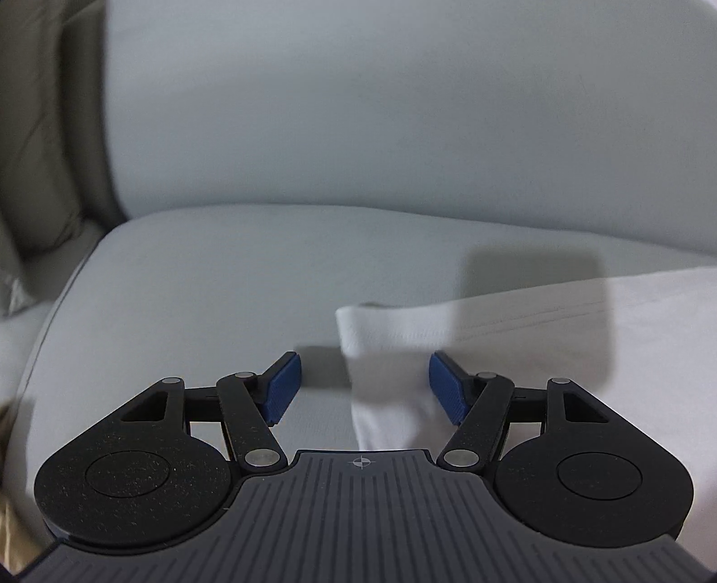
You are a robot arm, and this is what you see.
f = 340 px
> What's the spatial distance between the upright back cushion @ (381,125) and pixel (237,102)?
~11.3 cm
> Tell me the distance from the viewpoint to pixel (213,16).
~18.0 cm
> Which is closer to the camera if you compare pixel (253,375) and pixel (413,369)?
Pixel (253,375)
